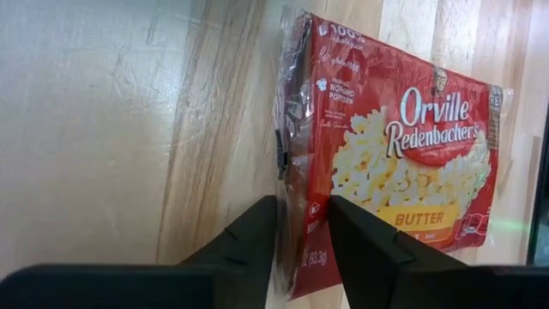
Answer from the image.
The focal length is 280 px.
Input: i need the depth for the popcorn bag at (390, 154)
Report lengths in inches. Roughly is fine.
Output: 4 inches
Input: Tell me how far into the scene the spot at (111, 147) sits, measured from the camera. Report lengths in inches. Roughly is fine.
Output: 3 inches
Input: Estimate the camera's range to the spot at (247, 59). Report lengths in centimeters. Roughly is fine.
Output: 9 centimeters
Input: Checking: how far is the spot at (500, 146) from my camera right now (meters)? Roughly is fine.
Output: 0.20 meters
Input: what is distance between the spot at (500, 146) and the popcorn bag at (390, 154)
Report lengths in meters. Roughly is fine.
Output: 0.15 meters
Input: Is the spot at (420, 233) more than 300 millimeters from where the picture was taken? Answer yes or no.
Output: no
